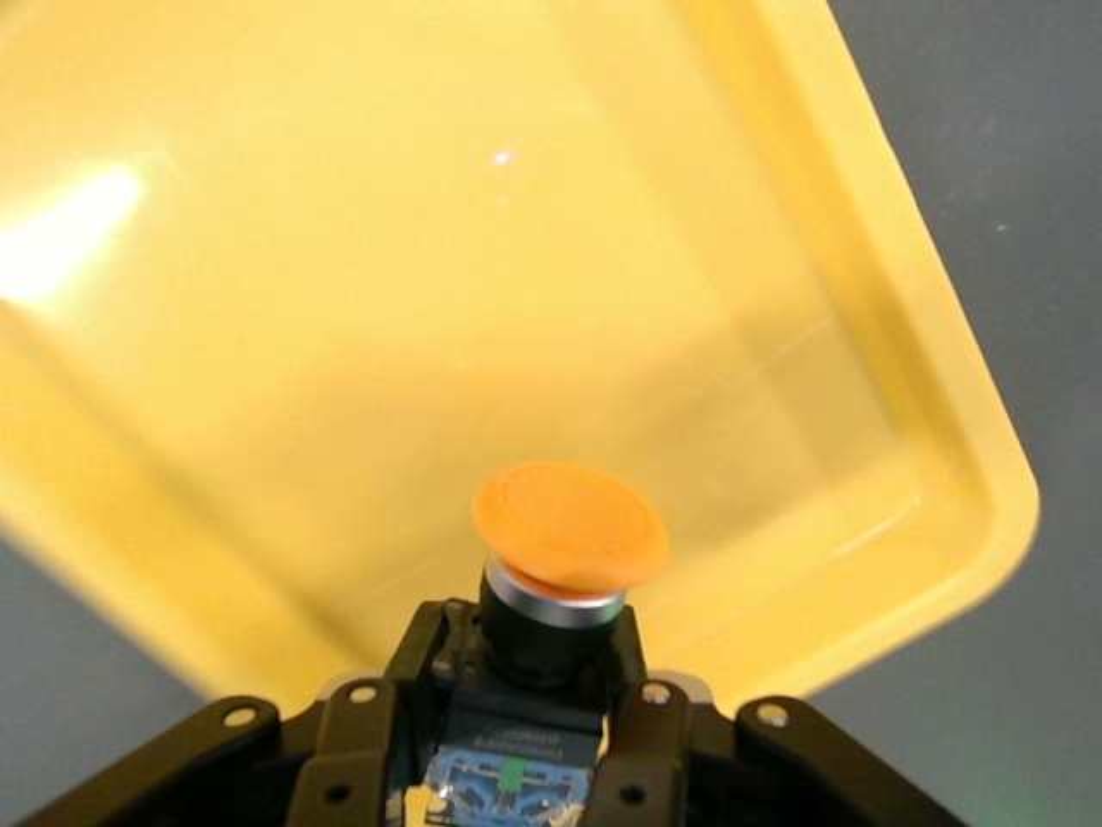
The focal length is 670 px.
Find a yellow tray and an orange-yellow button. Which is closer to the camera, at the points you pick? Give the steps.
Yellow tray: pixel (341, 259), depth ≈ 19.9 cm
Orange-yellow button: pixel (563, 524), depth ≈ 13.1 cm
Compare the depths: 13.1 < 19.9
Closer to the camera: orange-yellow button
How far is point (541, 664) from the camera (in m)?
0.13
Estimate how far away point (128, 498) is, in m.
0.21
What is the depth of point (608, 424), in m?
0.22
